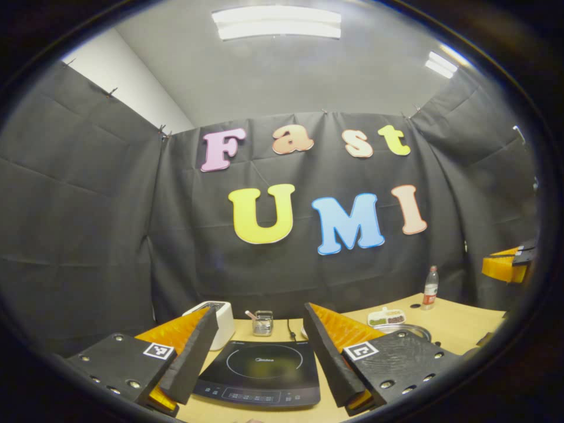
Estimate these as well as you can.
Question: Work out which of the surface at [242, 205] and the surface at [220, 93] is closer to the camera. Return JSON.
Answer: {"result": "surface at [242, 205]"}

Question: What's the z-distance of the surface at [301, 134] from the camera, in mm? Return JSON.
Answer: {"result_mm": 1164}

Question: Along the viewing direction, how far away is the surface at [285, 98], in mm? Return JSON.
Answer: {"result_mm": 2175}

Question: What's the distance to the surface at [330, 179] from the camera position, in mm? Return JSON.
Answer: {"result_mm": 1046}

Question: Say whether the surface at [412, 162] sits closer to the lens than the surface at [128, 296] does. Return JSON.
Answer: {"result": false}

